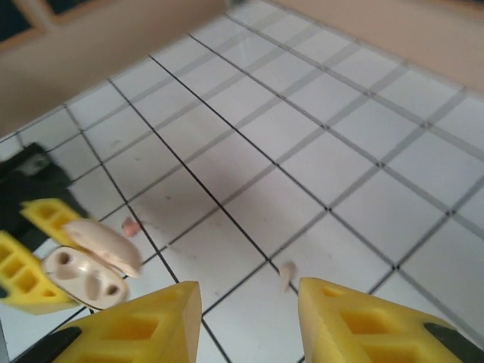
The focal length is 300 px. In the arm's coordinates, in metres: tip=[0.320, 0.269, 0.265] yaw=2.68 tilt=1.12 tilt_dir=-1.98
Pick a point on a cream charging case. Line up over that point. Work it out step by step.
Cream charging case: at (76, 271)
Spot straight below the gripper: below the picture
Offset right in the picture ≈ -0.108 m
Offset up in the picture ≈ 0.037 m
Picture right, in the arm's axes = (cos(yaw), sin(yaw)) = (cos(2.68), sin(2.68)) = (-0.895, 0.445)
Picture up, in the arm's axes = (-sin(yaw), cos(yaw)) = (-0.445, -0.895)
Move = offset right × picture right + offset up × picture up = -0.108 × (-0.895, 0.445) + 0.037 × (-0.445, -0.895) = (0.080, -0.081) m
Target = tip + move = (0.320, 0.269) + (0.080, -0.081) = (0.400, 0.188) m
Distance to move = √(0.080² + (-0.081)²) = 0.114 m
Lined up before moving (within 0.02 m)? 0.114 ≥ 0.02, so no
